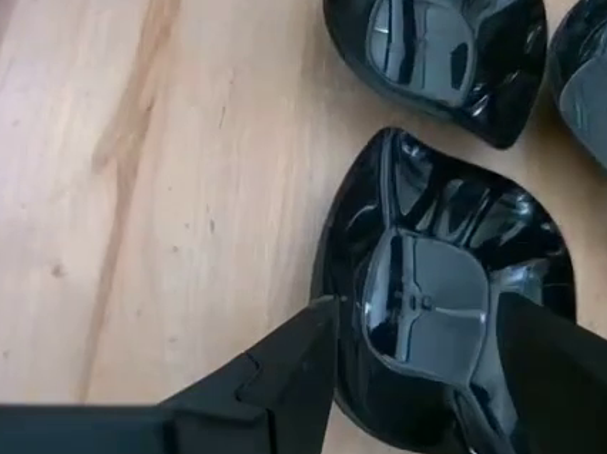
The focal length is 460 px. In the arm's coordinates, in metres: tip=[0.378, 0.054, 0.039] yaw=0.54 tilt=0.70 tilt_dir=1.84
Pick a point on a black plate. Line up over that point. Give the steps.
Black plate: at (442, 242)
Going straight down, the gripper lands at: (396, 318)
Gap right in the picture ≈ 0.014 m
Gap up in the picture ≈ 0.022 m
Picture right, in the arm's axes = (cos(yaw), sin(yaw)) = (cos(0.54), sin(0.54)) = (0.858, 0.514)
Picture up, in the arm's axes = (-sin(yaw), cos(yaw)) = (-0.514, 0.858)
Move = gap right * picture right + gap up * picture up = 0.014 * (0.858, 0.514) + 0.022 * (-0.514, 0.858) = (0.001, 0.026) m
Target = tip + move = (0.378, 0.054) + (0.001, 0.026) = (0.379, 0.080) m
Length of the move = sqrt(0.001^2 + 0.026^2) = 0.026 m
Lined up before the move (within 0.02 m)? 0.026 >= 0.02, so no
